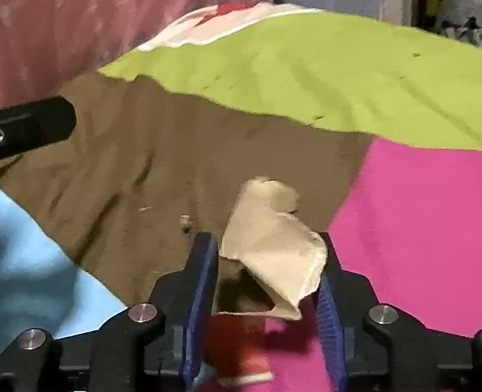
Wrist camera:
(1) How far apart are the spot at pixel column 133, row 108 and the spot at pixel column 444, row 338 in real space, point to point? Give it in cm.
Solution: Close to 24.0 centimetres.
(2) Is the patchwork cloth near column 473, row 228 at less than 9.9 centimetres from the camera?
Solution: no
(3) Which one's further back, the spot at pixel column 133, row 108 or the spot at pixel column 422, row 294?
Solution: Probably the spot at pixel column 133, row 108.
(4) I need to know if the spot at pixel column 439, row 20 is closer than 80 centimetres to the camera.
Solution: no
